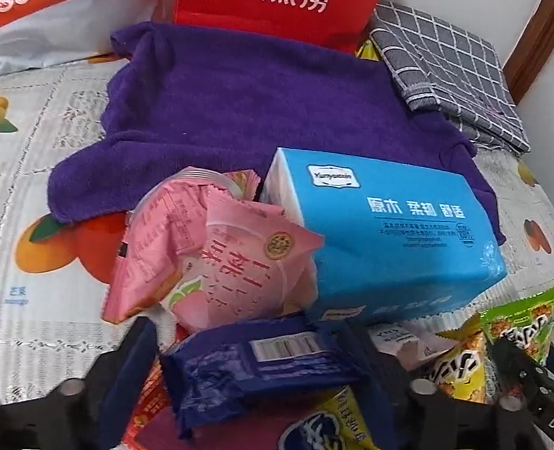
Operator: Could you figure out which of the surface at column 51, row 13 and the surface at column 246, row 390 is farther away?
Robot: surface at column 51, row 13
Operator: In this photo, does the purple towel @ column 252, row 105 lie less than 530 mm from the point the shot was taken from?
Robot: Yes.
